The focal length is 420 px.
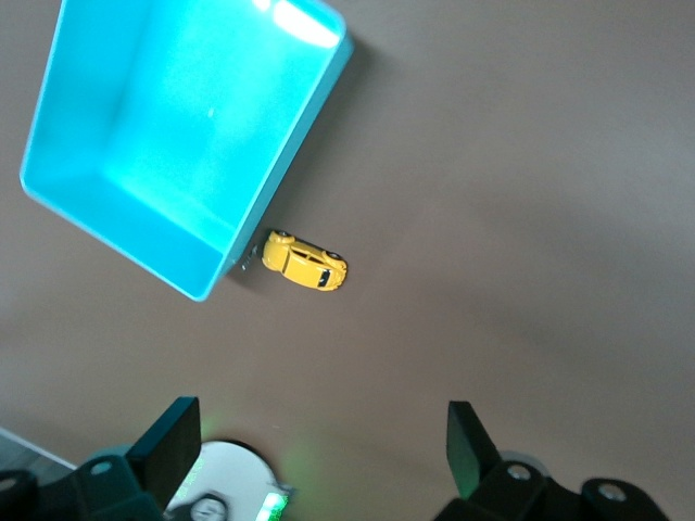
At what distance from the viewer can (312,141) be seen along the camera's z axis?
0.485m

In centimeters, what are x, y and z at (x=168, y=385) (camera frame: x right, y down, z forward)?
(-28.6, 19.0, 65.8)

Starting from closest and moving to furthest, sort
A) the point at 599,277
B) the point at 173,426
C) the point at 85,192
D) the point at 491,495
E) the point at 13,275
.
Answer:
the point at 491,495, the point at 173,426, the point at 599,277, the point at 85,192, the point at 13,275

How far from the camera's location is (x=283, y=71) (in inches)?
18.25

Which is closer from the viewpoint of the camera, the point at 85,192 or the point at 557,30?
the point at 557,30

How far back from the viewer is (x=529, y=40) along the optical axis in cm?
41.1

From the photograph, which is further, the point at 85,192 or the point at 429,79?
the point at 85,192

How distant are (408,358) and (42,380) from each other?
619 mm

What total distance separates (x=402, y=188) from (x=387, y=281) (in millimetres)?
119

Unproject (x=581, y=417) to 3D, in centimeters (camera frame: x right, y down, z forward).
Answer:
(30.2, 19.9, 54.7)

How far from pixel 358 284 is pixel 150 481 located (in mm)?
430

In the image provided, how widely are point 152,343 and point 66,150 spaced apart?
296 millimetres

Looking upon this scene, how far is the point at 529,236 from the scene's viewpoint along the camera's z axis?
0.478m

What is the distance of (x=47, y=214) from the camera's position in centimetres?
58.6

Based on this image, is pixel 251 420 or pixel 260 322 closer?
pixel 260 322

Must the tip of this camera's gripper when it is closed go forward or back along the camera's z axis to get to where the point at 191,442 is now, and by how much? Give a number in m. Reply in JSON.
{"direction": "back", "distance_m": 0.019}

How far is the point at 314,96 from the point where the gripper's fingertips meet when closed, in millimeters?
324

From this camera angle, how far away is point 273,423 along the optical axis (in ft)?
2.121

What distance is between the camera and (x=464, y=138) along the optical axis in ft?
1.488

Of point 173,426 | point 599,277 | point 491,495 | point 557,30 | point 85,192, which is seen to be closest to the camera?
point 491,495

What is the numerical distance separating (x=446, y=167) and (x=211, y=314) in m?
0.375

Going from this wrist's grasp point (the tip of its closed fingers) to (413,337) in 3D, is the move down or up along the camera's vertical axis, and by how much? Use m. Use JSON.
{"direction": "down", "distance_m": 0.032}

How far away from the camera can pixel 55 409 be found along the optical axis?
72.4 centimetres

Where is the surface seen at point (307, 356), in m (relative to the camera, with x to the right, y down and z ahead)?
(-0.060, 0.128, 0.591)

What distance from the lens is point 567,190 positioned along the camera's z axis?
453 millimetres

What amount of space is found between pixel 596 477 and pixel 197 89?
0.723 metres

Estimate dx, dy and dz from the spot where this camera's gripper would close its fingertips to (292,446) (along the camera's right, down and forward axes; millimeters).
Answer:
(-81, 222, 492)
